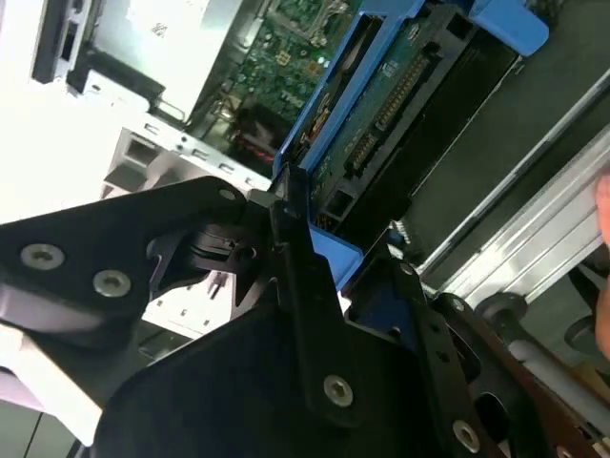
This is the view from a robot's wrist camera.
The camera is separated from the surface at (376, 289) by 12.6 cm.
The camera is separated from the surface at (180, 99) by 27.6 cm.
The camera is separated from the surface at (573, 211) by 50.3 cm.
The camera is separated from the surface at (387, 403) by 7.5 cm.
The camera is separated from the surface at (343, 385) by 6.8 cm.
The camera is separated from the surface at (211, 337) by 7.3 cm.
